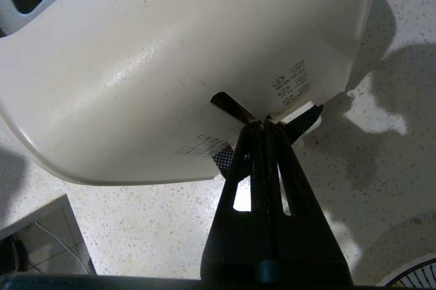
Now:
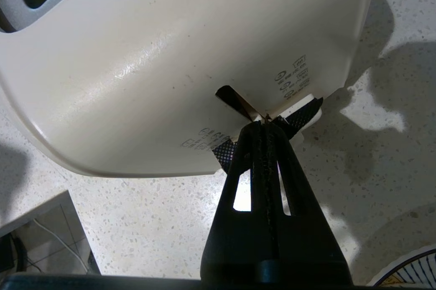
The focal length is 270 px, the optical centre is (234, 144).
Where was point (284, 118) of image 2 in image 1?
[284, 123]
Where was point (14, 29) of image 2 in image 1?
[4, 33]
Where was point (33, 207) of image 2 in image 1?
[31, 211]
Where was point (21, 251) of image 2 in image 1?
[22, 253]
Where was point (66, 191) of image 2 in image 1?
[64, 195]
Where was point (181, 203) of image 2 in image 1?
[180, 208]
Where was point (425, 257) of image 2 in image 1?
[429, 265]
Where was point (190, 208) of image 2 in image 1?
[189, 213]
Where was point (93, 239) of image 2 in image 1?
[92, 244]
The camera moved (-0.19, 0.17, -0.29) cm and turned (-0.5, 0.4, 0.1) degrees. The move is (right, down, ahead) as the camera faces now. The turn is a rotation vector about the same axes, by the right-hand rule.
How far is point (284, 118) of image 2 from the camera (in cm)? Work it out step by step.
Same point in image 1: (284, 123)
Lens distortion: small
Corrected for the turn = (284, 123) rotated by (0.5, -0.4, -0.1) degrees = (282, 121)
Disparity in y = 121 − 118 = 3 px, too small to triangulate
Depth ≈ 12.8 cm
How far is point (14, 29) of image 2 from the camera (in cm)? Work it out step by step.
Same point in image 1: (4, 33)
Lens distortion: small
Corrected for the turn = (4, 33) rotated by (0.5, -0.4, -0.1) degrees = (0, 30)
Disparity in x = 0 − 14 = -14 px
Pixels from centre = 0 − 234 = -234 px
Depth = (focal length × move right − pixels from centre × move ahead) / disparity = (270 × (-0.19) − (-234) × (-0.29)) / (-14) = (-51.3 − 67.86) / (-14) = -119.16 / (-14) = 8.5 cm
